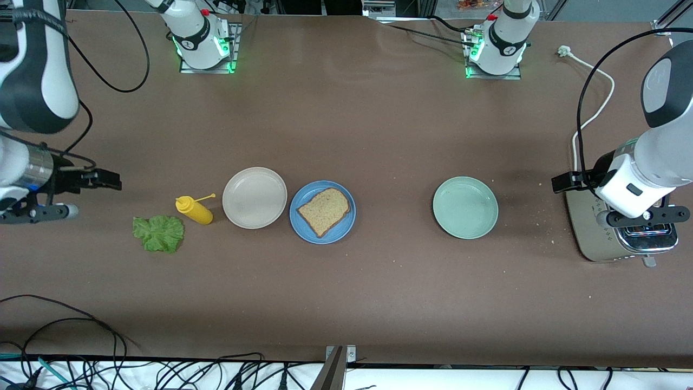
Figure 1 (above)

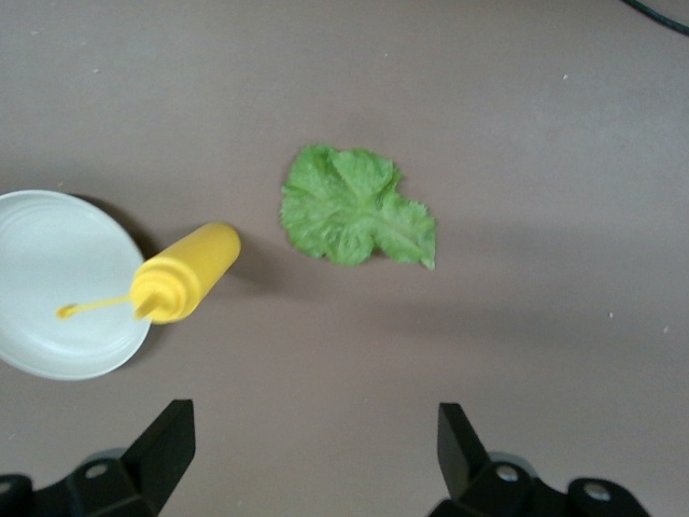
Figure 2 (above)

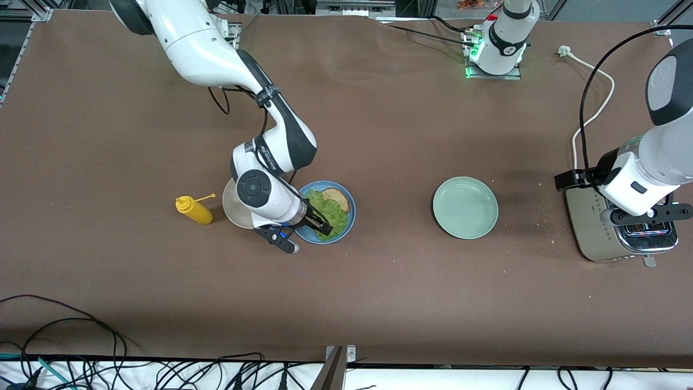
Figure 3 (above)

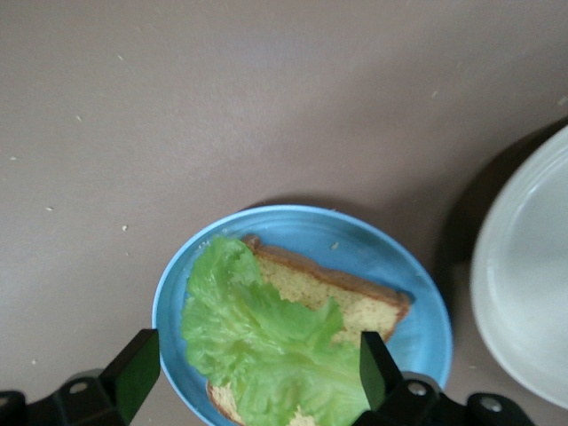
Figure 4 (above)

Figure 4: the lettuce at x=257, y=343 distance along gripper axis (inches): 2.0
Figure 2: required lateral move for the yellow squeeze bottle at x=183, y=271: left
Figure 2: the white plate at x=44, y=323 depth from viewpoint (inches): 17.3
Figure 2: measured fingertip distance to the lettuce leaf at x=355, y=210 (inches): 10.2
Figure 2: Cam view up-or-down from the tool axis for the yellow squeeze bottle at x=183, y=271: up
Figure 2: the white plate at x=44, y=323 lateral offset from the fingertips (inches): left: 12.2
